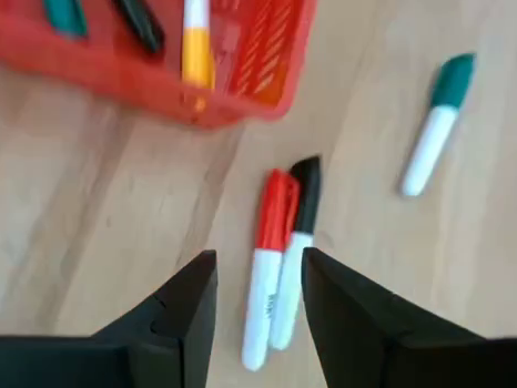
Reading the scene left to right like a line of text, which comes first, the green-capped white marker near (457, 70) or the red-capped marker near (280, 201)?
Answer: the red-capped marker
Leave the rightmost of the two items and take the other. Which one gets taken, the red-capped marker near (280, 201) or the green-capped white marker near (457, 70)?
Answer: the red-capped marker
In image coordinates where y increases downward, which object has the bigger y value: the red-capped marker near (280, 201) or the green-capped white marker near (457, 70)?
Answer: the red-capped marker
